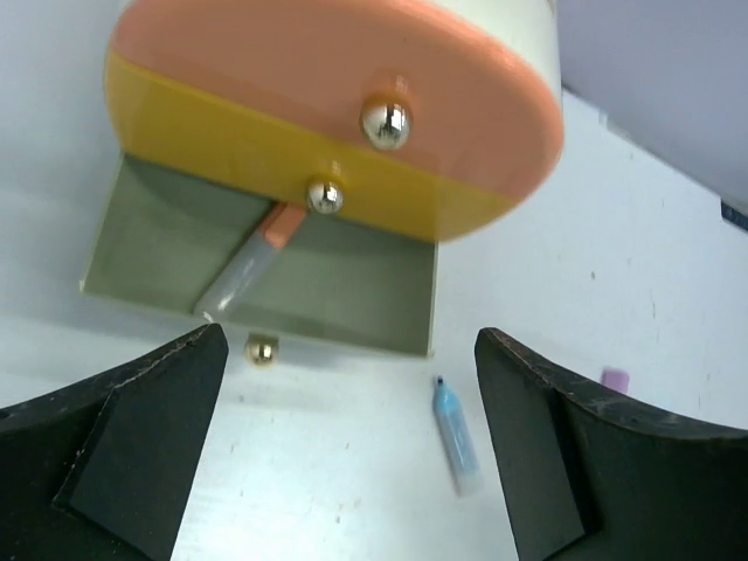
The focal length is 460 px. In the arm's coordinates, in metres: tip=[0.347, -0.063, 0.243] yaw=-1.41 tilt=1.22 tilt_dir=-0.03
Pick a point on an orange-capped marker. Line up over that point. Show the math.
Orange-capped marker: pixel (249, 264)
Where the gripper would land: (221, 381)
Error right in the image ≈ 0.007 m
Error up in the image ≈ 0.083 m
Image right, in the arm's axes = (cos(yaw), sin(yaw)) = (cos(-1.41), sin(-1.41)) = (0.160, -0.987)
Image up, in the arm's axes = (-sin(yaw), cos(yaw)) = (0.987, 0.160)
Move = error right × image right + error up × image up = 0.007 × (0.160, -0.987) + 0.083 × (0.987, 0.160) = (0.083, 0.006) m
Goal = tip + move = (0.347, -0.063) + (0.083, 0.006) = (0.430, -0.057) m
Length of the move = √(0.083² + 0.006²) = 0.083 m
Lined up to begin with (within 0.02 m)? 0.083 ≥ 0.02, so no
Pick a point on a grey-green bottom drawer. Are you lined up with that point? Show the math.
Grey-green bottom drawer: pixel (339, 292)
Where the gripper would land: (221, 381)
Error right in the image ≈ 0.080 m
Error up in the image ≈ 0.071 m
Image right, in the arm's axes = (cos(yaw), sin(yaw)) = (cos(-1.41), sin(-1.41)) = (0.160, -0.987)
Image up, in the arm's axes = (-sin(yaw), cos(yaw)) = (0.987, 0.160)
Move = error right × image right + error up × image up = 0.080 × (0.160, -0.987) + 0.071 × (0.987, 0.160) = (0.083, -0.068) m
Goal = tip + move = (0.347, -0.063) + (0.083, -0.068) = (0.430, -0.131) m
Length of the move = √(0.083² + (-0.068)²) = 0.107 m
Lined up (within 0.02 m)? 0.107 ≥ 0.02, so no
